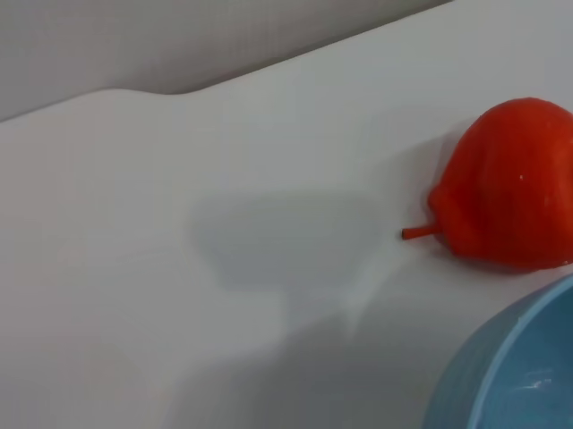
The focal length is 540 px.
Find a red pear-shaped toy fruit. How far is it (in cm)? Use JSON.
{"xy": [500, 201], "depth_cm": 25.7}
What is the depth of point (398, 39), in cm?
35.4
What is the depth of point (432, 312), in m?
0.28
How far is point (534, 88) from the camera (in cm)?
33.7
